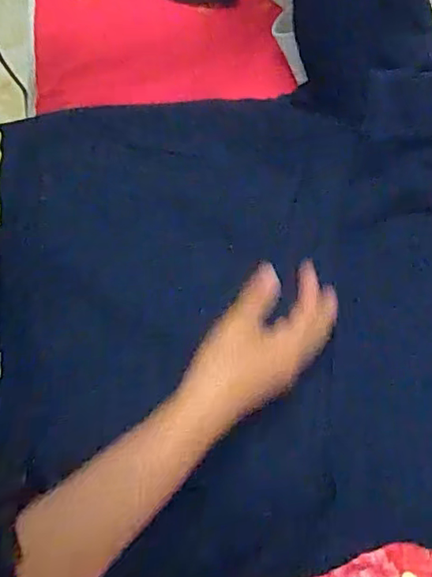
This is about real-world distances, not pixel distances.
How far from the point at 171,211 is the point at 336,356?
0.238 meters

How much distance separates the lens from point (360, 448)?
55.4cm

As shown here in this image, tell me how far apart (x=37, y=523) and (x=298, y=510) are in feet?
0.827

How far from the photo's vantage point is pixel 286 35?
0.525m

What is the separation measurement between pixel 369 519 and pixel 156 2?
0.591 meters

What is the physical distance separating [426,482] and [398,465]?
1.11 inches

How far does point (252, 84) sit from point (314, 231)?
0.585ft

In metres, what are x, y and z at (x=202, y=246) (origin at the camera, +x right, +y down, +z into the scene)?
(-0.013, -0.052, 0.614)

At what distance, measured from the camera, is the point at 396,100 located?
0.493m

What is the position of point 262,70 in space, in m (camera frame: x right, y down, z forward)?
(0.049, -0.246, 0.571)

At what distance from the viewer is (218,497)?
0.572 meters

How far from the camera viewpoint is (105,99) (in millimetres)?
619

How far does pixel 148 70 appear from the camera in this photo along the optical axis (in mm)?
619

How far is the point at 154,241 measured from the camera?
626 mm

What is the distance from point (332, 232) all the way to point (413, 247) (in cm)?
8.9

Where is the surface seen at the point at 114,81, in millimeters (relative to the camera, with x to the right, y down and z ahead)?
(-120, -246, 624)

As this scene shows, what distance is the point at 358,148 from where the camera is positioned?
532mm

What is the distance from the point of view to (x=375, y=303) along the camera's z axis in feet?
1.877
